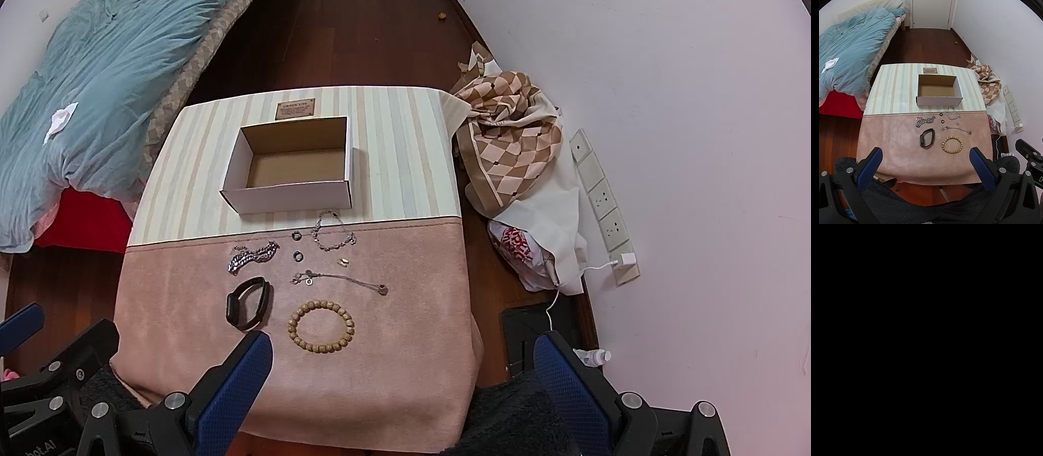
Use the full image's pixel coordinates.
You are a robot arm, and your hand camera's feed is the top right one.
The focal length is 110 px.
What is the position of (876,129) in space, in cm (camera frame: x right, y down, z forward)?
(-21.8, 6.7, 37.8)

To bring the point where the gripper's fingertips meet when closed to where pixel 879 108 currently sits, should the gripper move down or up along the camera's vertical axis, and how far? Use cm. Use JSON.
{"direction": "up", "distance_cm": 5.6}

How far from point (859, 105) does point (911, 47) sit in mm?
1287

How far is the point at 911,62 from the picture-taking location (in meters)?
1.22

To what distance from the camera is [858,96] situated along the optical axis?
0.45 metres

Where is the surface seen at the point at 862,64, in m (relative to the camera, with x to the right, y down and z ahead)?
(-0.349, -0.252, 0.421)

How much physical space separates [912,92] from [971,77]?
1.131ft

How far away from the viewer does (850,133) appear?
76.1 cm

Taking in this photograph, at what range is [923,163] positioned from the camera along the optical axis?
1.122 ft

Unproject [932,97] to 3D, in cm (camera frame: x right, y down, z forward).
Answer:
(0.5, -5.5, 38.5)

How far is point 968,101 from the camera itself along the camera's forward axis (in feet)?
1.57

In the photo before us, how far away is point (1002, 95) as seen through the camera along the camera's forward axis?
82.1 cm

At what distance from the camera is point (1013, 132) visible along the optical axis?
699mm

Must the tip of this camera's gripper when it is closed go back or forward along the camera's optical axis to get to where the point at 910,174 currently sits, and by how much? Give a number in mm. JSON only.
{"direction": "forward", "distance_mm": 190}

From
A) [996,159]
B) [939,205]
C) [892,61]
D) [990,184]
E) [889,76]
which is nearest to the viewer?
[990,184]

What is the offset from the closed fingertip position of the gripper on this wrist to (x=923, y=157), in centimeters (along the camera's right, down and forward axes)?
(-1.7, 12.0, 22.3)

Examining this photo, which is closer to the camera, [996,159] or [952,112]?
[952,112]

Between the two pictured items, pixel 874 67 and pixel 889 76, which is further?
pixel 874 67

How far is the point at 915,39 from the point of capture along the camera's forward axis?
1.52 meters

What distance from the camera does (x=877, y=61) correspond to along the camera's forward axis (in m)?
0.61

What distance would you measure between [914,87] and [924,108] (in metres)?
0.12

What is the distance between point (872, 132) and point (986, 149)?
1.561ft

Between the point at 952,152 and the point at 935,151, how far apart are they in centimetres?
6.3

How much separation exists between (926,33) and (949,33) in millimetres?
526

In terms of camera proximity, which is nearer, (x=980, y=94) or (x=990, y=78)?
(x=980, y=94)

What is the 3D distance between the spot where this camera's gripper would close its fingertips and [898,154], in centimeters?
26.7

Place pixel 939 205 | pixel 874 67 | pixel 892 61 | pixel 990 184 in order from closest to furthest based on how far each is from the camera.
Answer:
pixel 990 184
pixel 939 205
pixel 874 67
pixel 892 61
